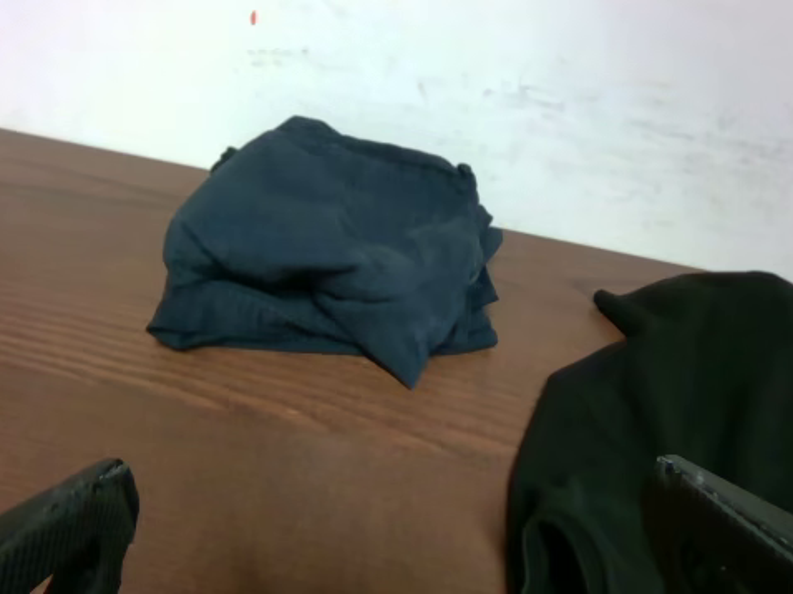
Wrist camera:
**Question:** In order to align with the black cloth at (x=334, y=239), should the arm translate left or right?
**Answer:** left

**Question:** How far away from the viewer does the black cloth at (x=334, y=239) sit?
**Answer:** 346mm

